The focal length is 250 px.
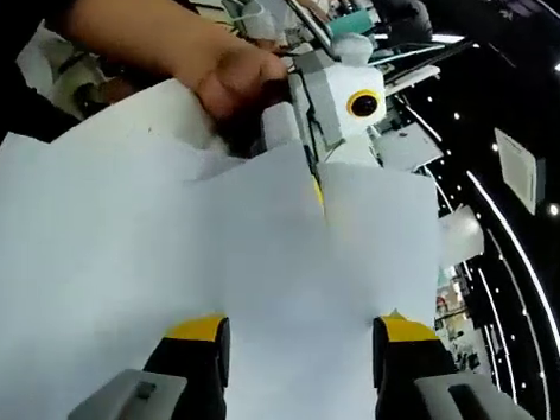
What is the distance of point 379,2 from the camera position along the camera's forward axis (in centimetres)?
94.0

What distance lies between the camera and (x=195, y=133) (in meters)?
0.204

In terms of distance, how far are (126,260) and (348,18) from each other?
1515 mm

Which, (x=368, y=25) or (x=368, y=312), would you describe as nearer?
(x=368, y=312)

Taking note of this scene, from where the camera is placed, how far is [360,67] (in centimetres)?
17.2

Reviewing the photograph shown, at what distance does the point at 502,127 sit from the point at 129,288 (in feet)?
12.531

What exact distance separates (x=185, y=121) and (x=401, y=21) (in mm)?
1507

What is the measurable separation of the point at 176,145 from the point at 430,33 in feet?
5.657

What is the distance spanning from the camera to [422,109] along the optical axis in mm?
4632

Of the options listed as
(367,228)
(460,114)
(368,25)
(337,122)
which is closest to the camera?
(367,228)

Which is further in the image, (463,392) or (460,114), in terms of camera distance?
(460,114)

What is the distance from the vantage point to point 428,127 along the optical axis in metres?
4.566

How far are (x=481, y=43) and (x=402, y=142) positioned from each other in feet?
7.452

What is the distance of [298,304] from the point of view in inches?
5.05

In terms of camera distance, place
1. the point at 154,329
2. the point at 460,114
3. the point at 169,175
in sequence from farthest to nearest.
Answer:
1. the point at 460,114
2. the point at 169,175
3. the point at 154,329

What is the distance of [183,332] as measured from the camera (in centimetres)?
9.1

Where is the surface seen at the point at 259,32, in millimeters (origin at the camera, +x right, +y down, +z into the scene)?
(-170, -1217, 1404)

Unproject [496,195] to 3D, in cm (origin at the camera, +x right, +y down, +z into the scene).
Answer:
(402.2, -26.7, 337.0)

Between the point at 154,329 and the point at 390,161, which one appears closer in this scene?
the point at 154,329

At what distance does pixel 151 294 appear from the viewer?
12.0 centimetres

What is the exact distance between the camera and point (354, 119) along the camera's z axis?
0.663 ft

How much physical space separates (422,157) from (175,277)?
247.7 cm

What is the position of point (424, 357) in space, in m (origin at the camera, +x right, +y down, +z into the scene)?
(0.048, 0.051, 0.064)
